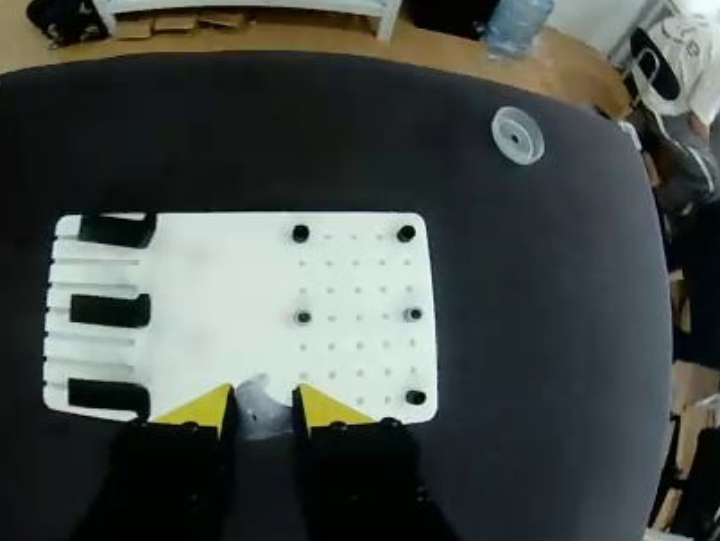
[INFO] distance from camera to the board near (246, 282): 26 cm
[INFO] estimated depth of the surface at (8, 502): 17 cm
[INFO] the surface at (502, 129) ↔ the board near (246, 282) distance: 29 cm
[INFO] the surface at (348, 380) depth estimate: 26 cm
[INFO] camera range to the surface at (359, 330): 27 cm
[INFO] lens-to-surface at (97, 434) distance: 21 cm
[INFO] more distant of the surface at (502, 129) / the surface at (106, 108): The surface at (502, 129)
[INFO] camera depth of the surface at (283, 506): 23 cm
